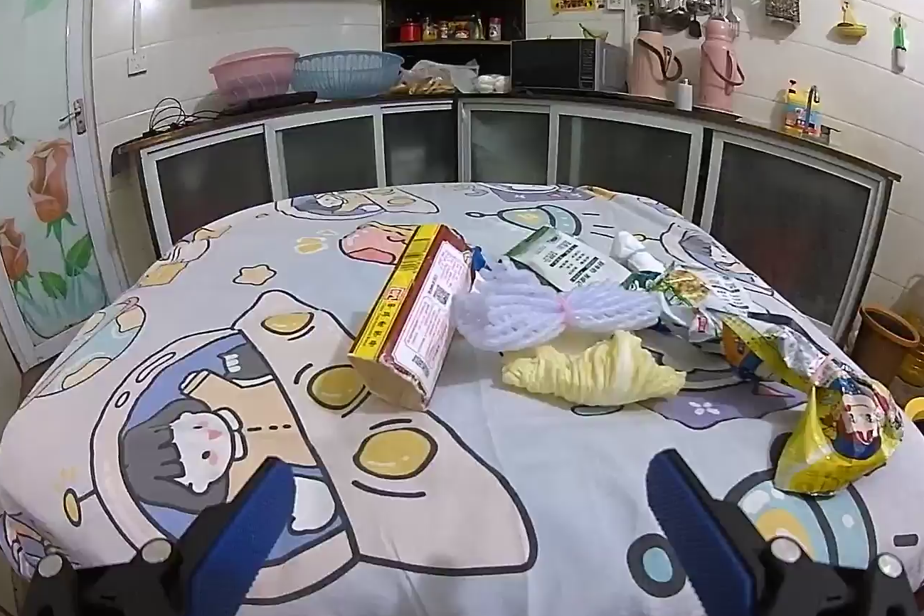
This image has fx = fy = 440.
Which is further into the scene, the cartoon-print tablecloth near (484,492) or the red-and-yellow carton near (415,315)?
the red-and-yellow carton
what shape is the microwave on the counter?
a rectangular box
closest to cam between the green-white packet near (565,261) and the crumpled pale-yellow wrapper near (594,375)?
the crumpled pale-yellow wrapper
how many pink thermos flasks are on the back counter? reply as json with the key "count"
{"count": 2}
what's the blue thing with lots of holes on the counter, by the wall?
it's a plastic basket.
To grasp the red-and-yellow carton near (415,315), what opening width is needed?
0.052 m
